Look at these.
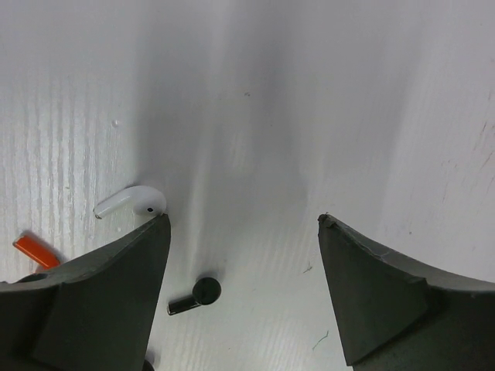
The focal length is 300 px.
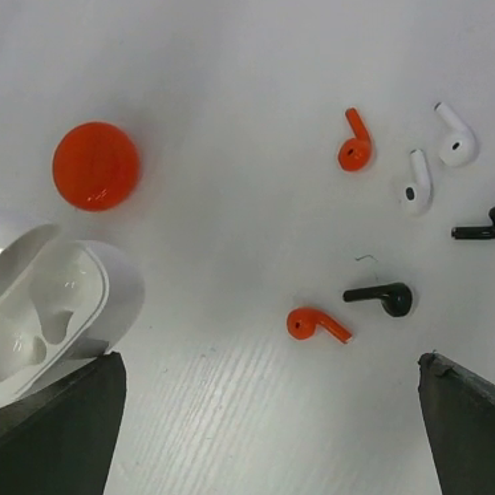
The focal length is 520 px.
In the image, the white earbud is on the right.
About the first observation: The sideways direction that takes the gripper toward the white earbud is left.
